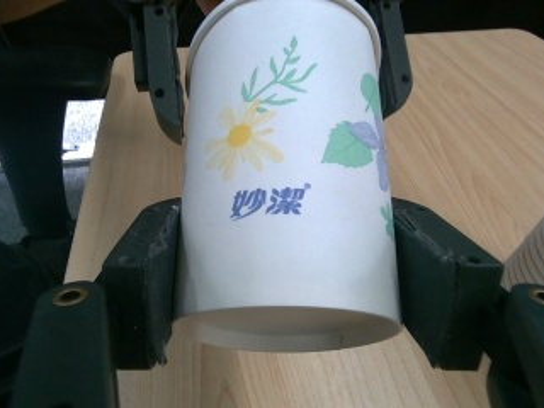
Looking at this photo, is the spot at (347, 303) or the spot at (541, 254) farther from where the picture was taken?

the spot at (541, 254)

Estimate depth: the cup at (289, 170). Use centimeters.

7.0 centimetres

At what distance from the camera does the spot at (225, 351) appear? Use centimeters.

21.3 centimetres

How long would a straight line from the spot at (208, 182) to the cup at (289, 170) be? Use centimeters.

1.7 centimetres

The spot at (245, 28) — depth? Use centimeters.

8.3 centimetres

